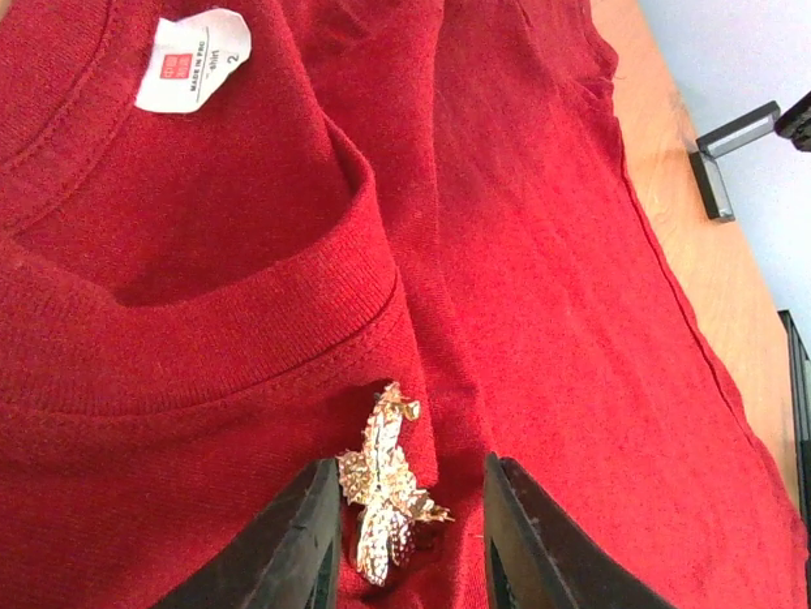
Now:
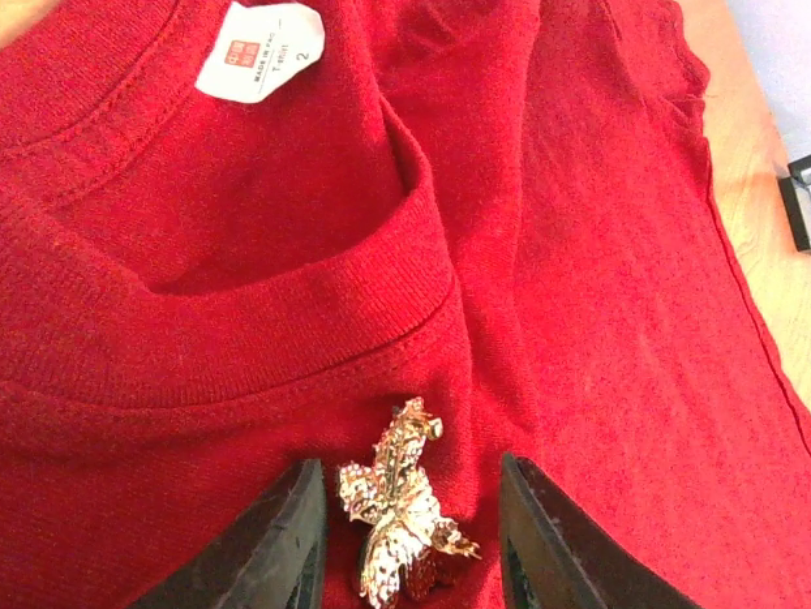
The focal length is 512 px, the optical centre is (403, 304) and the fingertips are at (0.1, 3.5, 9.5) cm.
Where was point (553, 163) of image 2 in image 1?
[469, 146]
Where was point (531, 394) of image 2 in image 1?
[467, 365]
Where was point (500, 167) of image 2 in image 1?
[416, 153]
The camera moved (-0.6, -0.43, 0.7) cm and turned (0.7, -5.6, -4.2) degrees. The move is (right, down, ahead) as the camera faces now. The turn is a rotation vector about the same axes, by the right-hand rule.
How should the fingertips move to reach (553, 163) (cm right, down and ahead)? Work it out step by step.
In image 1: (469, 146)
Lens distortion: small
Without the rotation = (469, 146) rotated by (-0.7, 5.6, 4.2) degrees = (532, 157)
Shift in x = 532 − 553 = -21 px
Pixels from centre = 532 − 403 = 129 px
Depth = (focal length × move right − pixels from centre × move ahead) ÷ shift = (512 × (-0.6) − 129 × 0.7) ÷ (-21) = (-307.2 − 90.3) ÷ (-21) = -397.5 ÷ (-21) = 18.9 cm
Right of the camera = (x − centre x) × depth ÷ focal length = (553 − 403) × 18.9 ÷ 512 = 5.5 cm
Down from the camera = (y − centre y) × depth ÷ focal length = (163 − 304) × 18.9 ÷ 512 = -5.2 cm
Offset = (right, down, depth) − fingertips = (5.5, -5.2, 18.9) − (0.1, 3.5, 9.5) = (5.4, -8.7, 9.4) cm
Would the fingertips close on that exact spot? no
